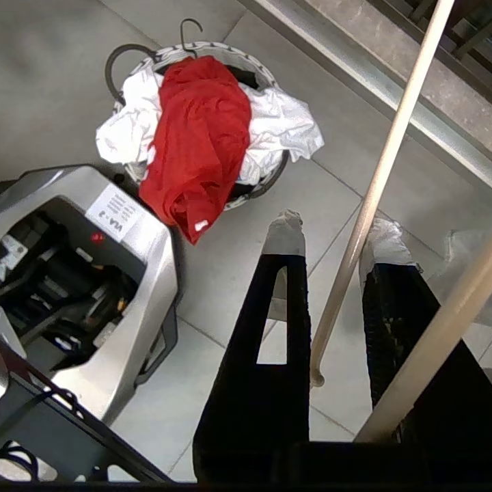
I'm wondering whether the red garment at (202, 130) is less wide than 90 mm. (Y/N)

N.

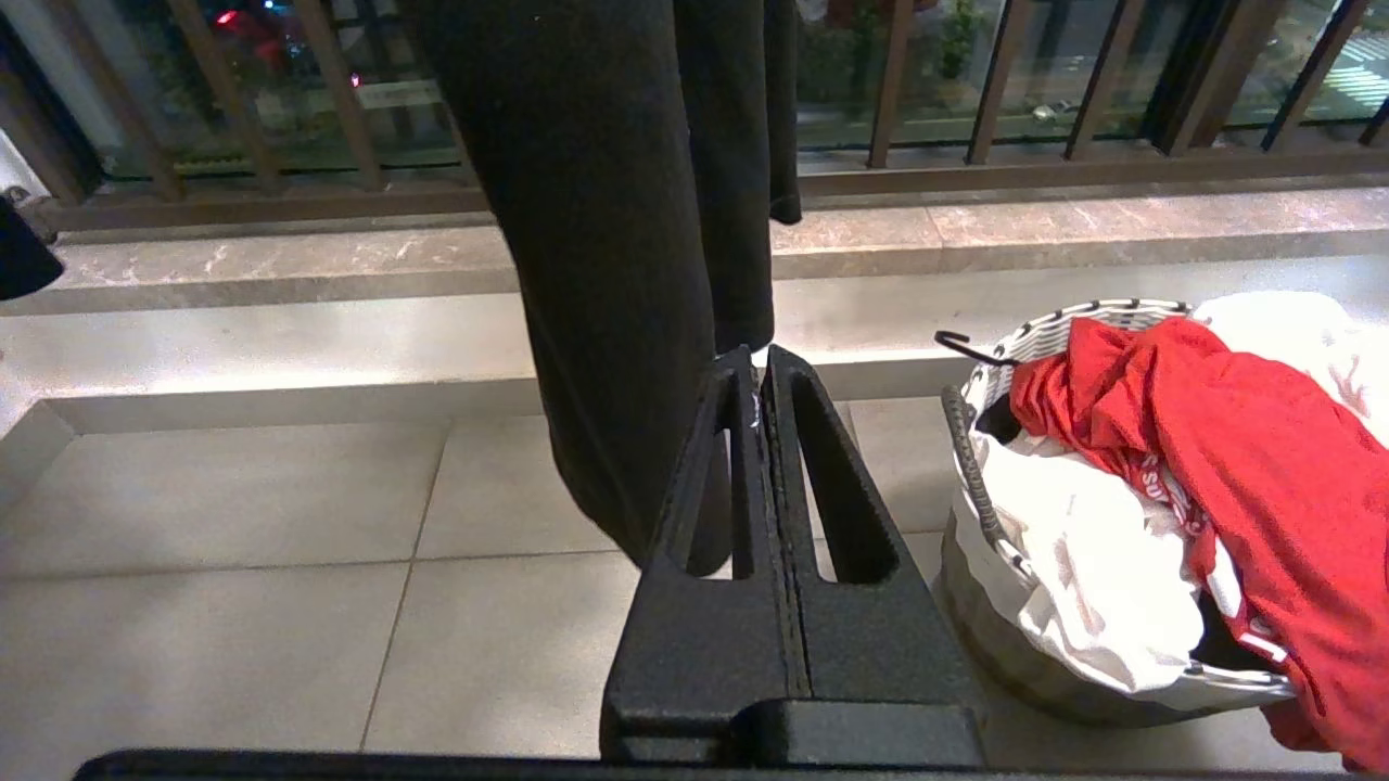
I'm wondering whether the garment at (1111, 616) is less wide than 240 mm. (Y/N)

Y.

